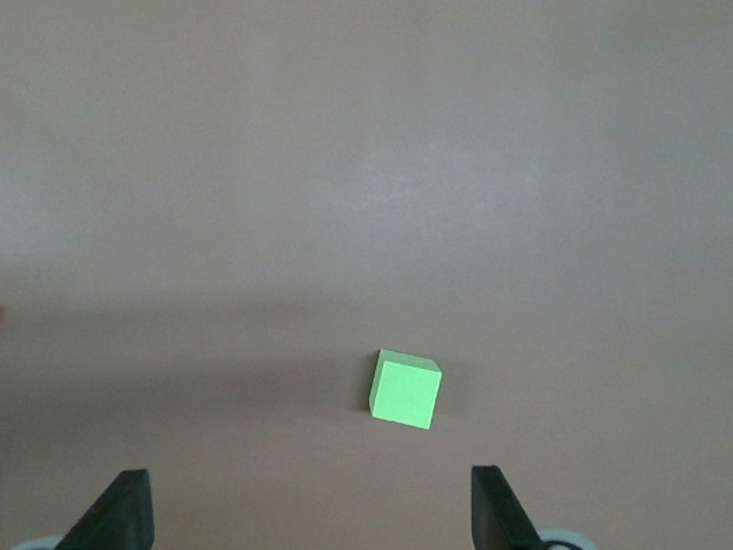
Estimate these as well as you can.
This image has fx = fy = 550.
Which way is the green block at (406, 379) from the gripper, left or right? Right.
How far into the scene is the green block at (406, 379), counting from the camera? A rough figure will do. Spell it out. Fifty-five centimetres.
